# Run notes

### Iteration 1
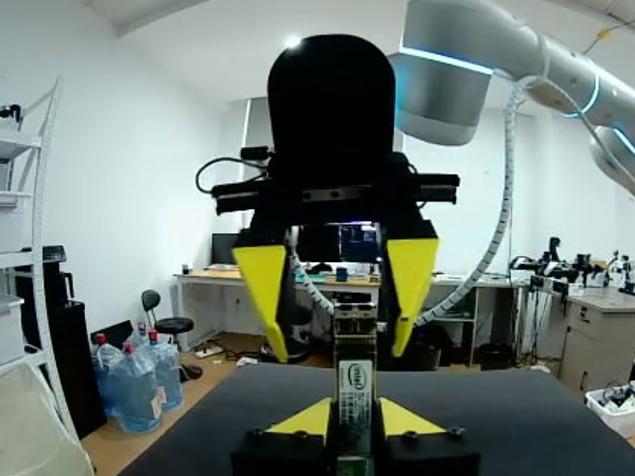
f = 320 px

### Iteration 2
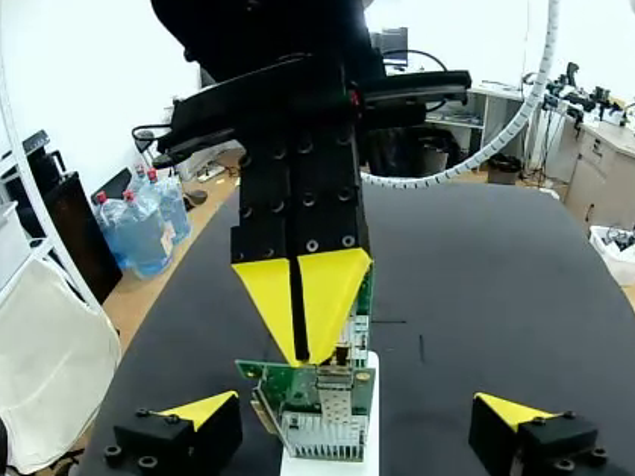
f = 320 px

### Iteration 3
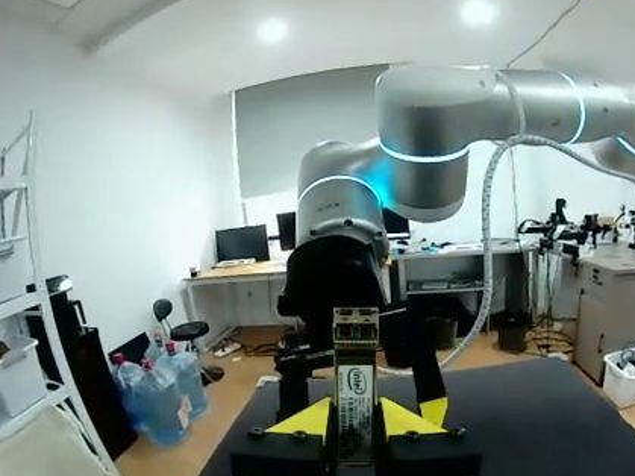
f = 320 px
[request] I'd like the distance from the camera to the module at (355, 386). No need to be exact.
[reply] 0.1 metres
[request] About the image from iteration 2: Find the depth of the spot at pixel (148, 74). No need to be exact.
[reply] 2.1 metres
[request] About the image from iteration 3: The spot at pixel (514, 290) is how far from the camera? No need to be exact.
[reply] 2.4 metres
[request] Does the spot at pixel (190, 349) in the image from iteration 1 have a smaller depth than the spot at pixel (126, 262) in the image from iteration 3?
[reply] No
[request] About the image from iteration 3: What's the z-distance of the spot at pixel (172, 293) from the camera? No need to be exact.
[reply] 2.6 metres
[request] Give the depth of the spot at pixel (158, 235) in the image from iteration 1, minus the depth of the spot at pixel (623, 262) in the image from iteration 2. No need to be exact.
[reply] 1.4 metres
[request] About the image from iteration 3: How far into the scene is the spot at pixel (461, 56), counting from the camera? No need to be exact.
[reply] 2.5 metres
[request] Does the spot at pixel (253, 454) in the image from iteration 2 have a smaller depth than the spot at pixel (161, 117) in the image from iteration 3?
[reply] Yes
